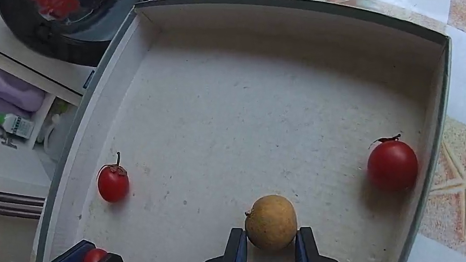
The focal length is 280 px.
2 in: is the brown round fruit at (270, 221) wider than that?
No
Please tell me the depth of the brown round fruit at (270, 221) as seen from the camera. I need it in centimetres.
I'd estimate 11.2 cm.
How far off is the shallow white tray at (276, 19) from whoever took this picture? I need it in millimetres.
I'd estimate 139 mm.
